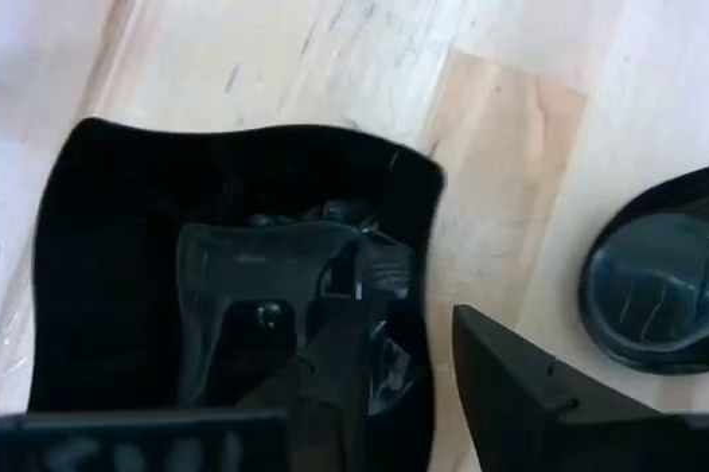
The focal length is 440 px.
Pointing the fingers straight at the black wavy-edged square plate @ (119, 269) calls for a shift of 8.1 centimetres left and 0.8 centimetres up.
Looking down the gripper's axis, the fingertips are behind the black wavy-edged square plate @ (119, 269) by 1.4 centimetres.
